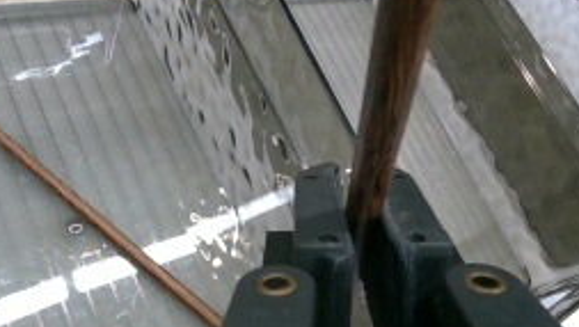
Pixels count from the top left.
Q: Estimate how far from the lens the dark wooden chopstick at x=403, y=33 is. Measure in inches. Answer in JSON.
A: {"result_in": 2.4}
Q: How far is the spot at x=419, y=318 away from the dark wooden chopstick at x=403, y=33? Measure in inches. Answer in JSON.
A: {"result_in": 1.7}
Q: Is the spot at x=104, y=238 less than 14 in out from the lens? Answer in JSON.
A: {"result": true}
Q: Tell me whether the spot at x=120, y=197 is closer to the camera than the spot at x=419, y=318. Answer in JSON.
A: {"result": false}
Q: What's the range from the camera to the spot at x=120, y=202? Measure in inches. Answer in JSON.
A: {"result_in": 9.4}
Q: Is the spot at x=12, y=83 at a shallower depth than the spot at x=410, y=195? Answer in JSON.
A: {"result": false}
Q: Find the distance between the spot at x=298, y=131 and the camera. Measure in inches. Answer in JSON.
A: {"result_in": 9.8}
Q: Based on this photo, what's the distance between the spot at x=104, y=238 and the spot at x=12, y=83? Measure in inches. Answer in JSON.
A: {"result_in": 3.5}
